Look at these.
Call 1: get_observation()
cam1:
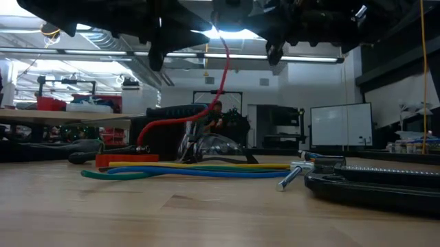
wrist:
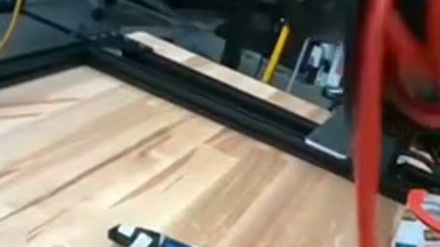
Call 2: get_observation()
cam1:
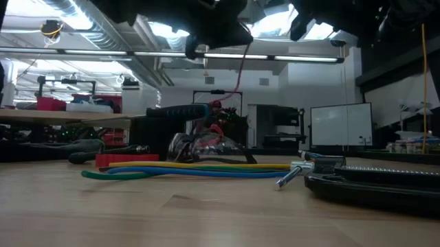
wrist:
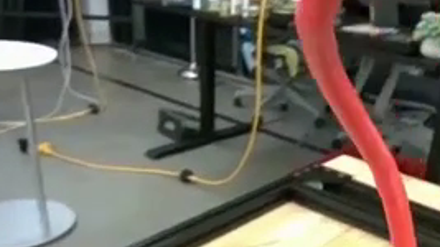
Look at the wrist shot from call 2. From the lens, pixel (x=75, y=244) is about 2.127 m away.
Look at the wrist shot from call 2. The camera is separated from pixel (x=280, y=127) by 3.485 m.
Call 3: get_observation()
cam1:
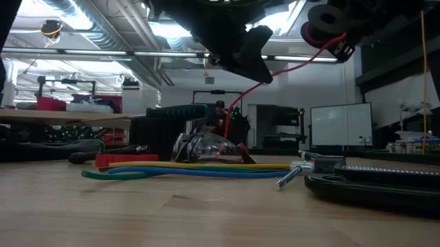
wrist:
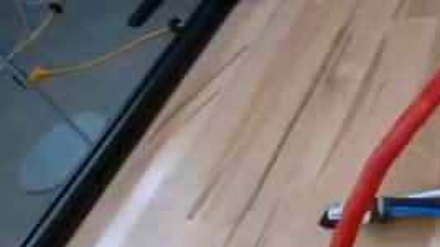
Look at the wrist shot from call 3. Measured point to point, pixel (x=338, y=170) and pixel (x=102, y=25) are 2.914 m apart.
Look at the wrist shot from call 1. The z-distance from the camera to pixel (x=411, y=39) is 0.094 m.
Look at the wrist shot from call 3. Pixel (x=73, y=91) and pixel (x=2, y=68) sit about 0.790 m from each other.
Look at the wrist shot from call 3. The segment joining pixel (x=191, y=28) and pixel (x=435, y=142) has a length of 0.294 m.
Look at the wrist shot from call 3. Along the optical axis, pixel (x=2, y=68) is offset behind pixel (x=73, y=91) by 0.597 m.
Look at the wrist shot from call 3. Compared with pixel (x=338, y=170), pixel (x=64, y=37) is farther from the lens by 2.921 m.
